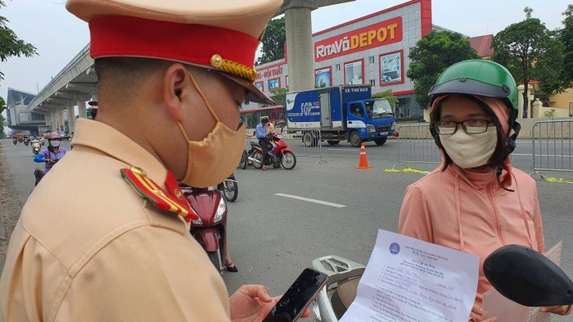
length (the eyeglasses at (465, 125)) - 0.14m.
